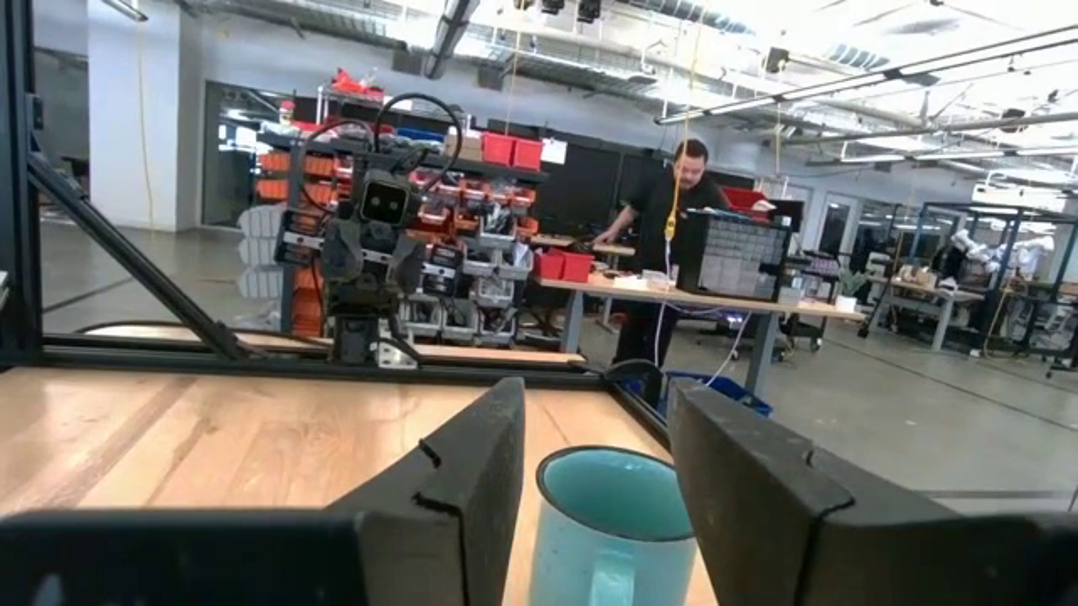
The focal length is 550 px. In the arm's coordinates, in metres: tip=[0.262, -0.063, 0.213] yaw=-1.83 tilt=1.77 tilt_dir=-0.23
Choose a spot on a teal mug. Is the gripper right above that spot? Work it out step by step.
Teal mug: at (615, 544)
Spot straight below the gripper: below the image
Gap right in the image ~ 0.049 m
Gap up in the image ~ 0.163 m
Image right, in the arm's axes = (cos(yaw), sin(yaw)) = (cos(-1.83), sin(-1.83)) = (-0.256, -0.967)
Image up, in the arm's axes = (-sin(yaw), cos(yaw)) = (0.967, -0.256)
Move = gap right * image right + gap up * image up = 0.049 * (-0.256, -0.967) + 0.163 * (0.967, -0.256) = (0.145, -0.089) m
New position = tip + move = (0.262, -0.063) + (0.145, -0.089) = (0.407, -0.152) m
Length of the move = sqrt(0.145**2 + (-0.089)**2) = 0.170 m
Lined up (within 0.02 m)? 0.170 >= 0.02, so no
